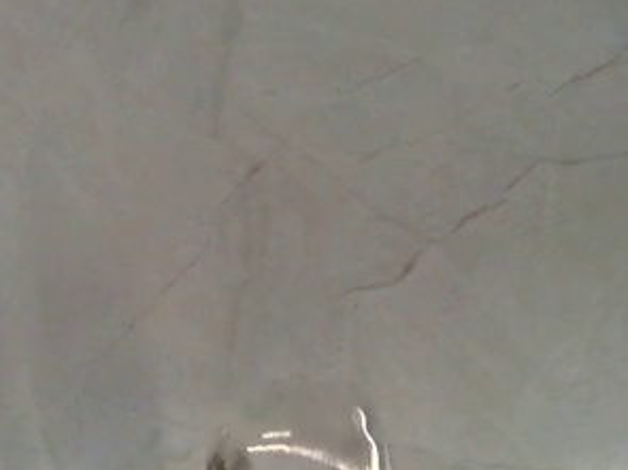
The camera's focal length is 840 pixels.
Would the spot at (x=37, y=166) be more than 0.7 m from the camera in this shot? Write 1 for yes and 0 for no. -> 0
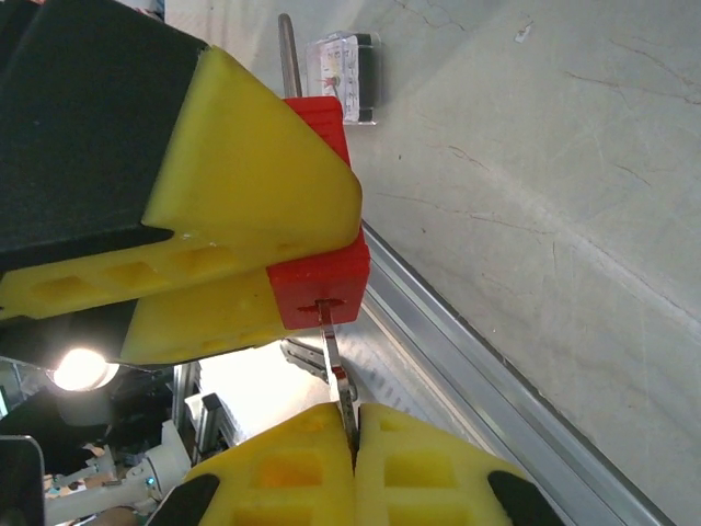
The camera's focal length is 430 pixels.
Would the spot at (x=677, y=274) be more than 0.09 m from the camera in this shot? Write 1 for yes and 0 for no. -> 1
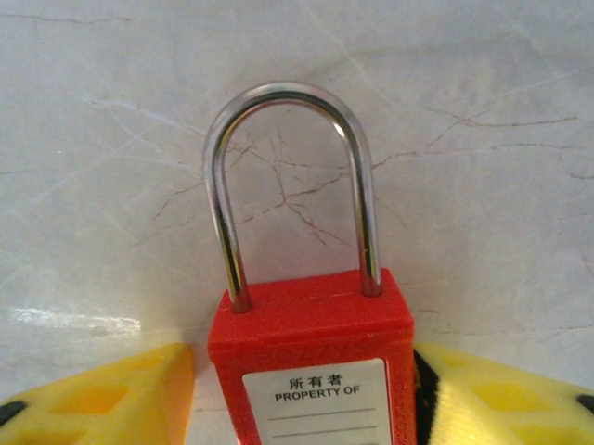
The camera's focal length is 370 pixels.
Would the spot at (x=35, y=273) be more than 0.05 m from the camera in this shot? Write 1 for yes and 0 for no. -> 1
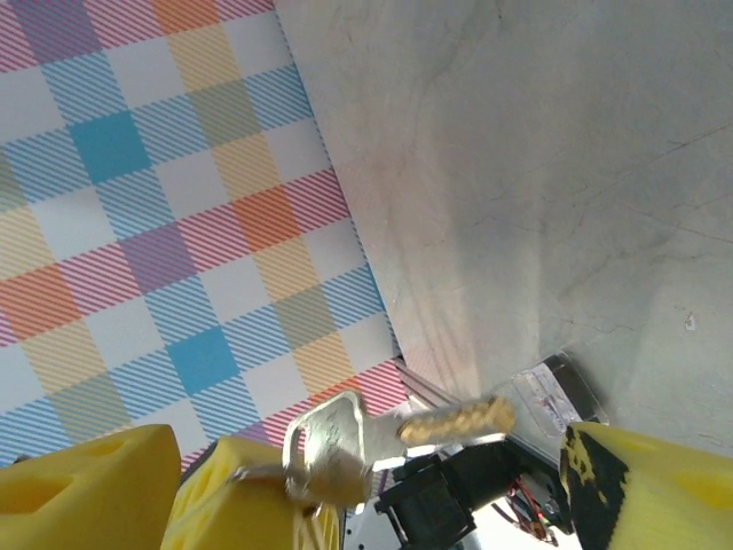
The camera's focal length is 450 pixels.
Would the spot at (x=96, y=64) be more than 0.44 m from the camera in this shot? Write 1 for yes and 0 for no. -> 1
